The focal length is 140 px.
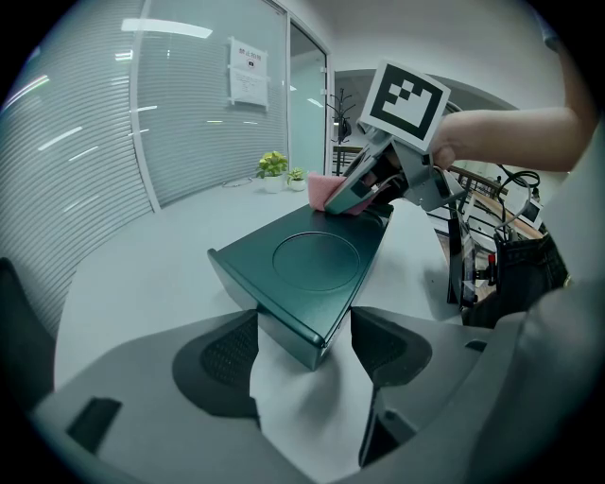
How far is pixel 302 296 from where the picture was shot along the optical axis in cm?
9.7

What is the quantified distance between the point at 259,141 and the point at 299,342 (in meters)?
1.137

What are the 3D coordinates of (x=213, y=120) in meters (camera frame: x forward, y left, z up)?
(0.554, 0.473, 0.648)

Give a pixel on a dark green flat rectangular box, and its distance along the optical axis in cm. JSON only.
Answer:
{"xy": [312, 260], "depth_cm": 12.8}

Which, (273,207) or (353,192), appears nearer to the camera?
(353,192)

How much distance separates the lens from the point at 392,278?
19.2cm

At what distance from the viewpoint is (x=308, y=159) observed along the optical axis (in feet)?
5.018

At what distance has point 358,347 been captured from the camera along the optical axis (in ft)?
0.242

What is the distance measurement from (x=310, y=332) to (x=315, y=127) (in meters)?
1.941

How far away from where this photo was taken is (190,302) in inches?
6.18

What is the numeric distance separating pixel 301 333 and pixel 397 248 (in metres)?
0.261

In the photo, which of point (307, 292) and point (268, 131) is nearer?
point (307, 292)

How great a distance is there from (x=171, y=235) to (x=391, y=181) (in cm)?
48.4

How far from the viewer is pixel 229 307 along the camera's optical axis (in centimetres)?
15.8

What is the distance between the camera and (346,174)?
197 mm

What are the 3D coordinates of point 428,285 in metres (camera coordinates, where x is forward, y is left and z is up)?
(0.173, -0.197, -0.070)

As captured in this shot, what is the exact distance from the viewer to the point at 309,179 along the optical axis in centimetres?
18.7

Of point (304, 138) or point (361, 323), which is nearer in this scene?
point (361, 323)
